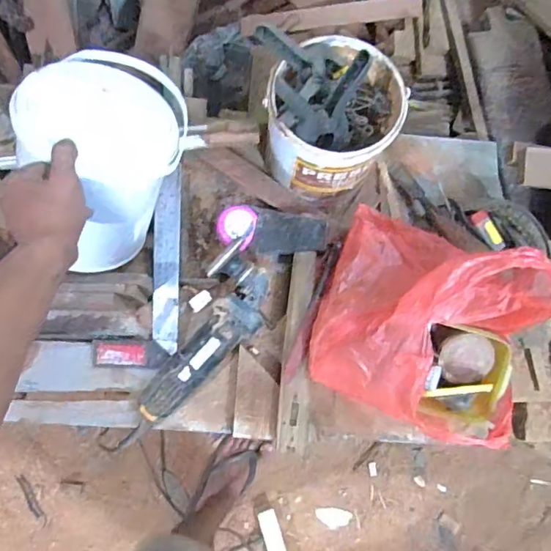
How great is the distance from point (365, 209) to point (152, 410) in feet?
1.376

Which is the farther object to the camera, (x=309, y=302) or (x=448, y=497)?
(x=448, y=497)

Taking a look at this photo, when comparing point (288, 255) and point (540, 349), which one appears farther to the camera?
point (540, 349)

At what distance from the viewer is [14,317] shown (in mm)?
410

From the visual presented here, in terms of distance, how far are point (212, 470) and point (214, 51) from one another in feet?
3.223

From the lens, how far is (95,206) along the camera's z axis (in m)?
0.606

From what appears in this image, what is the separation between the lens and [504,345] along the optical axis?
0.697 meters

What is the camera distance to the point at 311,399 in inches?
28.78

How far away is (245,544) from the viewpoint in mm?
1225

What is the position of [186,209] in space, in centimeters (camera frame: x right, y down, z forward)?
(-14.3, -10.6, 82.5)

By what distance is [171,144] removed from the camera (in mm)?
649

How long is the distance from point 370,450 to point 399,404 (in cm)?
71.0

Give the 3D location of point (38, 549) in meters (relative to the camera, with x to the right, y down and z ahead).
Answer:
(-0.552, 0.637, 1.198)

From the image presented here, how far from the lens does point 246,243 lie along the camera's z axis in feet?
2.621

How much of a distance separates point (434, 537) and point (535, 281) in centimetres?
97.1

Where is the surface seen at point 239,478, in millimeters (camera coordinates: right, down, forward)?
(-84, 472, 1195)

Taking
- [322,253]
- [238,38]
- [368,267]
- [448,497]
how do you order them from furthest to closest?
[448,497] → [238,38] → [322,253] → [368,267]

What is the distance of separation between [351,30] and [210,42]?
321 millimetres

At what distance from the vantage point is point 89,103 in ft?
1.984

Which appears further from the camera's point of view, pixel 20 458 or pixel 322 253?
pixel 20 458

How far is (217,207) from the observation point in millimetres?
836

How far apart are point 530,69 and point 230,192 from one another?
2.002 feet

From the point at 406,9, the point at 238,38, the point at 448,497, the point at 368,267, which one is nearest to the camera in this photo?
the point at 368,267
